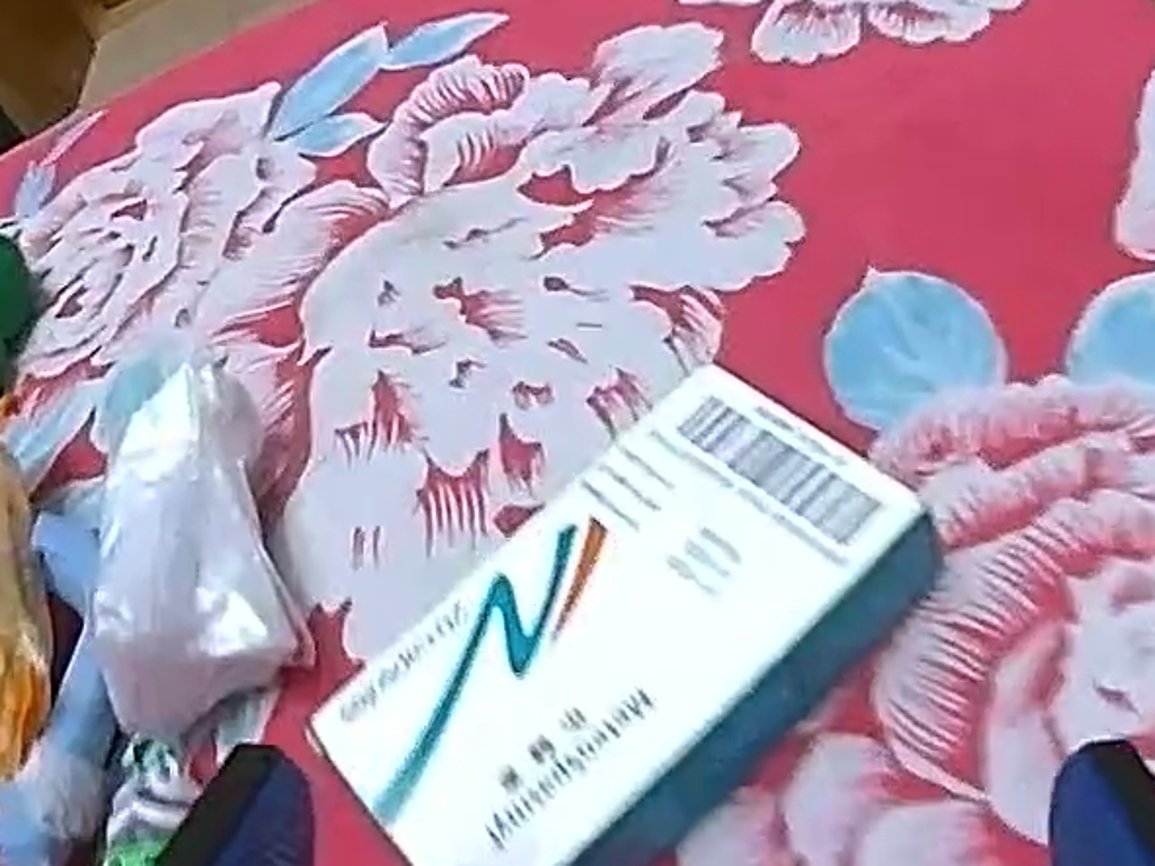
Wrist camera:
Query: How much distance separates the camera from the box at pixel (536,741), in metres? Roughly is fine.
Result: 0.16
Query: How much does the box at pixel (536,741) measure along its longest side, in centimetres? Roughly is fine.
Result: 9
